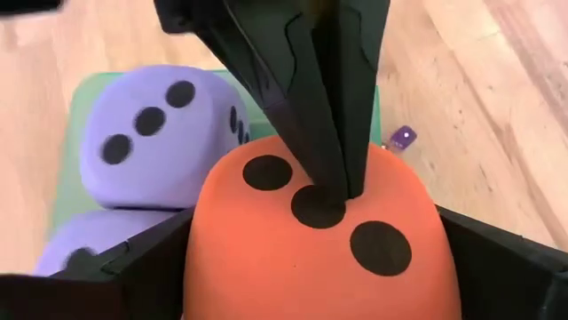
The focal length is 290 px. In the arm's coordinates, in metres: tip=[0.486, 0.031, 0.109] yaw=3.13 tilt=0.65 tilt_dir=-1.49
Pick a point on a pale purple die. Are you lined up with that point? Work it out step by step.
Pale purple die: pixel (160, 133)
Going straight down, the gripper lands at: (312, 213)
Offset right in the picture ≈ -0.074 m
Offset up in the picture ≈ 0.042 m
Picture right, in the arm's axes = (cos(yaw), sin(yaw)) = (cos(3.13), sin(3.13)) = (-1.000, 0.012)
Picture up, in the arm's axes = (-sin(yaw), cos(yaw)) = (-0.012, -1.000)
Move = offset right · picture right + offset up · picture up = -0.074 · (-1.000, 0.012) + 0.042 · (-0.012, -1.000) = (0.073, -0.043) m
Target = tip + move = (0.486, 0.031) + (0.073, -0.043) = (0.559, -0.012) m
Distance to move = √(0.073² + (-0.043)²) = 0.085 m
Lined up (within 0.02 m)? 0.085 ≥ 0.02, so no
